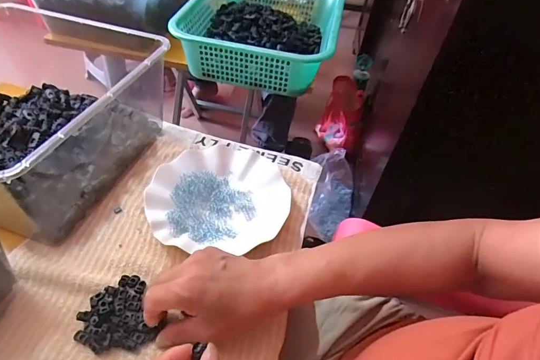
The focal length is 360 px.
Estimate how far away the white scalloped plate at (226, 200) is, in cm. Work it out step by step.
Edges: (144, 200), (291, 200)
Actual span ≈ 19.8 cm
Span in pixels = 291 - 144 = 147 px
Depth = focal length × actual span / span in pixels = 360 × 19.8 / 147 = 48.5 cm
